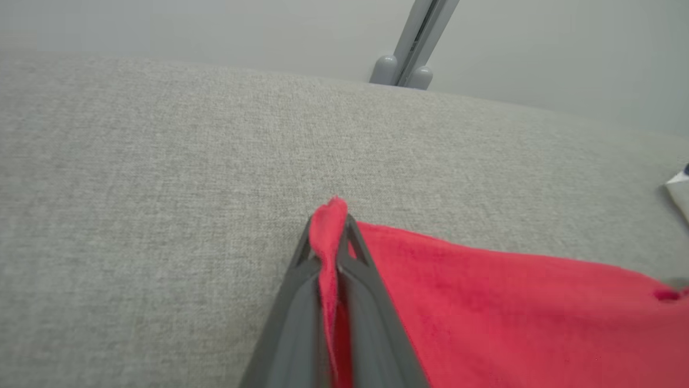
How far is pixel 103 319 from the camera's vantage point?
0.273ft

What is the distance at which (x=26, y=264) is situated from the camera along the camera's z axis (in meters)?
0.09

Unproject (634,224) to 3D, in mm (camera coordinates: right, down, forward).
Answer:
(187, 19, 181)

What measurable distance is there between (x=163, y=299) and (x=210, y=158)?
6.6 cm

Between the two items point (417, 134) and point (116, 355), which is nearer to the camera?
point (116, 355)

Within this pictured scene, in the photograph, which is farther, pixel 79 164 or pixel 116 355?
pixel 79 164

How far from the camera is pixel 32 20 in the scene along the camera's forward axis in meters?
0.39

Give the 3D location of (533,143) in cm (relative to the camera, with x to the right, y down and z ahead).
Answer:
(14.4, -3.8, 21.9)

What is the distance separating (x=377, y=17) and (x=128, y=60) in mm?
402

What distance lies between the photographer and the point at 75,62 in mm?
160

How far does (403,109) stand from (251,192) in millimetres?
132

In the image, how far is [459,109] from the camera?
232 mm

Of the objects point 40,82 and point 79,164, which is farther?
point 40,82

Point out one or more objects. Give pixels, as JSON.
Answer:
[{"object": "red cloth", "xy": [330, 229]}]

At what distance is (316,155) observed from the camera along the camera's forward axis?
0.15 metres

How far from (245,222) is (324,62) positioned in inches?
18.46

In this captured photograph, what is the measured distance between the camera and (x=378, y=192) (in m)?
0.14

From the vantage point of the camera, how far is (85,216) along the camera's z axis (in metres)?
0.10
